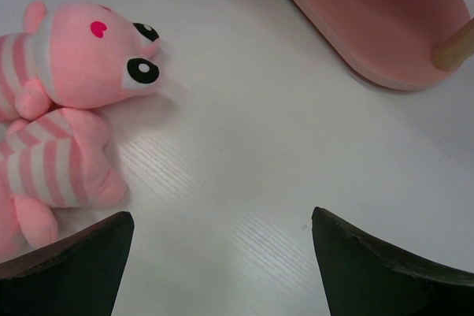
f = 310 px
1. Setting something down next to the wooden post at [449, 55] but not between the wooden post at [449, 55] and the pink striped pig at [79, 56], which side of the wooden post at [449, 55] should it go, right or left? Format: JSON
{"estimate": "right"}
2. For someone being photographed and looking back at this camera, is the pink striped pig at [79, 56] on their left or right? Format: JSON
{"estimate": "right"}
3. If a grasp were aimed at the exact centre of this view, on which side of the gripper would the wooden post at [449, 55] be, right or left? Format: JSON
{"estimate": "right"}
